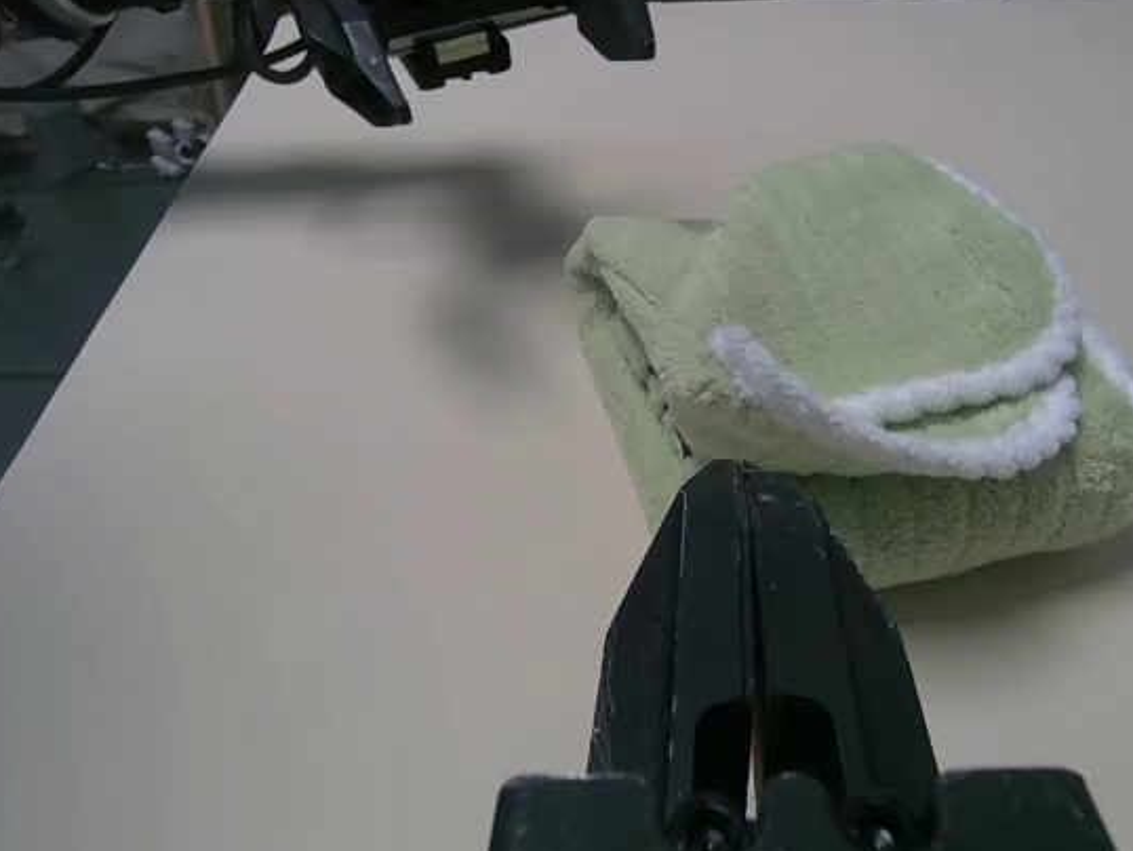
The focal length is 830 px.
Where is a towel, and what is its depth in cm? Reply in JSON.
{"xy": [868, 335], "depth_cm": 20.2}
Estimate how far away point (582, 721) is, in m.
0.185
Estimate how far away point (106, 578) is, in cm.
20.6
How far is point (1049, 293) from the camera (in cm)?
20.8
